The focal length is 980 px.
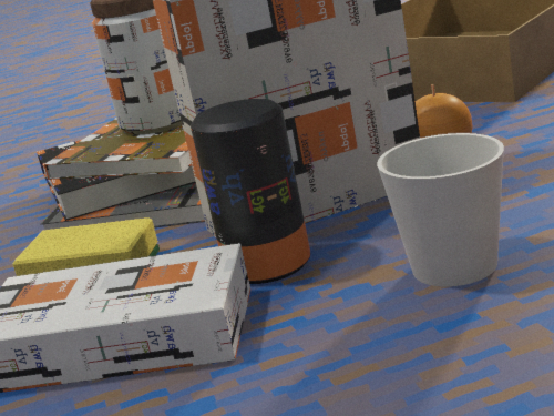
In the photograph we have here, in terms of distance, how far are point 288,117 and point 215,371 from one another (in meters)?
0.24

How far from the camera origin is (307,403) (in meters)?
0.55

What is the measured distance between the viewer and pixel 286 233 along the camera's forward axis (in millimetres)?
699

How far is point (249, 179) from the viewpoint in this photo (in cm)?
67.7

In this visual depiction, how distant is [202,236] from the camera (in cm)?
81.7

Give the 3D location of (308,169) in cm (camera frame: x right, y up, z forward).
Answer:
(2.5, 3.1, 78.7)

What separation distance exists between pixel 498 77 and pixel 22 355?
0.58 meters

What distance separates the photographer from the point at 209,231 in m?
0.82

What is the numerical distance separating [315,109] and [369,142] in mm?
58

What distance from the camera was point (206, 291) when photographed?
0.63m

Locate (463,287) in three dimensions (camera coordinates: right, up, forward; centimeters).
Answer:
(12.4, -5.3, 64.3)

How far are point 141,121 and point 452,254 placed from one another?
0.39m

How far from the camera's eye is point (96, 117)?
126.7cm

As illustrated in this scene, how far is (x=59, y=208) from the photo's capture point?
35.58 inches

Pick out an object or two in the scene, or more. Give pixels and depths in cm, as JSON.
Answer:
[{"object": "cup", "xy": [448, 205], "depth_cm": 61.7}, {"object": "can", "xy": [253, 185], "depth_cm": 67.9}, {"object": "box", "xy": [109, 321], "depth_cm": 61.4}, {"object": "jar", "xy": [134, 61], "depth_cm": 89.8}]
